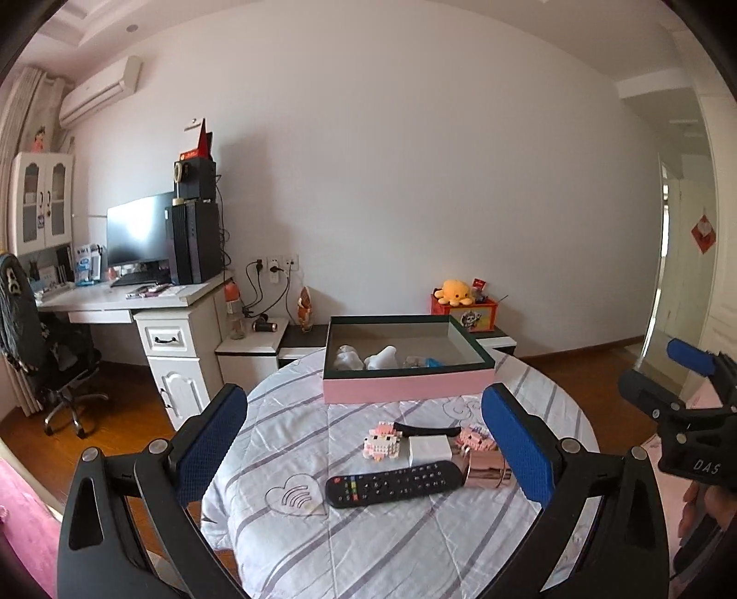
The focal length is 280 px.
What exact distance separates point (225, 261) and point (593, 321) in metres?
2.753

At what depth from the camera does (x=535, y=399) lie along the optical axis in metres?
0.397

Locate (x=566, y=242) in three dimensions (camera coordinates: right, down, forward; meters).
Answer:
(1.437, -0.430, 1.581)

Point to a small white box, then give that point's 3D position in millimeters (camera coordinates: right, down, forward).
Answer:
(430,451), at (83, 177, 300)

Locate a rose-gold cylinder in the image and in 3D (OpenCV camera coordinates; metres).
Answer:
(485, 469), at (0.133, 0.178, 0.245)

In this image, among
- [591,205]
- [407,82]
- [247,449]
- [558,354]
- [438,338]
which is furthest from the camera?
[558,354]

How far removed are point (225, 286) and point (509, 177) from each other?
1.691m

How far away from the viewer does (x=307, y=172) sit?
1.345m

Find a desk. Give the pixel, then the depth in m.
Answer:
(137, 303), 0.909 m

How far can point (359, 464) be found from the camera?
0.303 meters

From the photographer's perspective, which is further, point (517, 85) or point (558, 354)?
point (558, 354)

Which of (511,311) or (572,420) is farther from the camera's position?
(511,311)

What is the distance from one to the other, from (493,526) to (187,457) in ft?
0.957

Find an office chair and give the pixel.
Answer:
[41, 349]

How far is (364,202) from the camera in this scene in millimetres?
1417

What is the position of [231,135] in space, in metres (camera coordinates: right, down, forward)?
(-0.714, -0.923, 1.240)

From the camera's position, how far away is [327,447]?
13.03 inches

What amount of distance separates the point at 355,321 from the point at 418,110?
133.4 centimetres

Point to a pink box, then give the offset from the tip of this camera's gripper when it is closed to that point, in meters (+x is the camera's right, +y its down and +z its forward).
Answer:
(408,387), offset (0.073, 0.095, 0.294)

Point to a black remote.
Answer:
[394, 483]

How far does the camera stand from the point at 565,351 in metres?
1.841

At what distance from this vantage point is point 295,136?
128.4 cm

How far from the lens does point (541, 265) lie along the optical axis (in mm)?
1608
